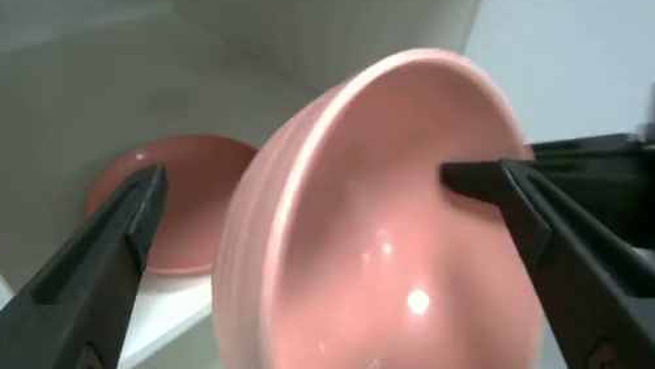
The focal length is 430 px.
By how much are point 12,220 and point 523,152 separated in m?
0.411

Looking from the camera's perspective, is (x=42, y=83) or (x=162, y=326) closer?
(x=162, y=326)

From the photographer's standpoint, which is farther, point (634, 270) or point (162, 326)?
point (162, 326)

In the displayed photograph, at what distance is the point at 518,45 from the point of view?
38.1 centimetres

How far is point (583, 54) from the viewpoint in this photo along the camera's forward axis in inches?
14.10

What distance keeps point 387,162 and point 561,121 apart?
0.867 ft

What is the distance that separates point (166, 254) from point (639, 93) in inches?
15.61

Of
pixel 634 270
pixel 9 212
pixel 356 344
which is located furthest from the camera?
pixel 9 212

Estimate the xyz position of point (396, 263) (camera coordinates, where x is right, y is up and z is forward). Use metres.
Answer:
(0.033, -0.038, 0.205)

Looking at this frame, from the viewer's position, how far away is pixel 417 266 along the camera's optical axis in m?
0.205

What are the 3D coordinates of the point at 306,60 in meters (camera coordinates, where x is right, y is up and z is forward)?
(-0.027, 0.156, 0.553)

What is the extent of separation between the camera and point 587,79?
1.196 feet

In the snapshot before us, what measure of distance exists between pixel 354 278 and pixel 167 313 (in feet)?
0.616

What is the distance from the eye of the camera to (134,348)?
0.961 ft

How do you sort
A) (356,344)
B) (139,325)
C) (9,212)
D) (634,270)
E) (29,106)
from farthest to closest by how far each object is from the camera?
(29,106) → (9,212) → (139,325) → (356,344) → (634,270)

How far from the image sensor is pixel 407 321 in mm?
197

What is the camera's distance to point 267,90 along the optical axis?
1.970ft

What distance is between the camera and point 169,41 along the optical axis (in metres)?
0.667

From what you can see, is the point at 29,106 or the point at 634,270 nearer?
the point at 634,270

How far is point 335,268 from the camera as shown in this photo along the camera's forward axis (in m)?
0.196

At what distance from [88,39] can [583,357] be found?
2.469 ft

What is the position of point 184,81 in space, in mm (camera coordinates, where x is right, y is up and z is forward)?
(-197, 141, 586)

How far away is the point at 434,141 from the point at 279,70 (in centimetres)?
44.1
